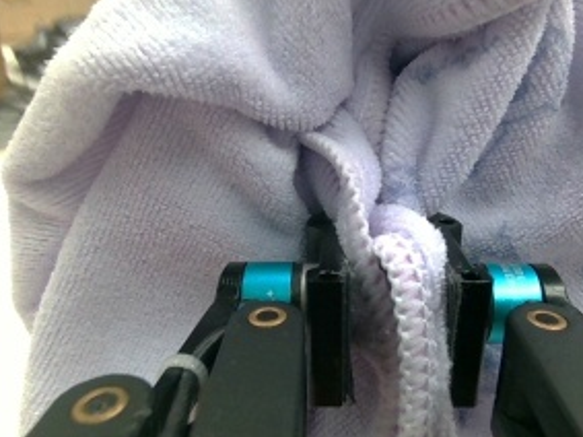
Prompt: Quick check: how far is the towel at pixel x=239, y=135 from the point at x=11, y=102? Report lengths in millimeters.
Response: 2271mm

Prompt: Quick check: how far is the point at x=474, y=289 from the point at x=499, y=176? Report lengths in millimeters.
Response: 40mm

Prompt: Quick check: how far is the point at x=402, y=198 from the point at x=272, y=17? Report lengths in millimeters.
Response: 48mm

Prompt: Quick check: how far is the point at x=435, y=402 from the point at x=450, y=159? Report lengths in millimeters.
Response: 51mm

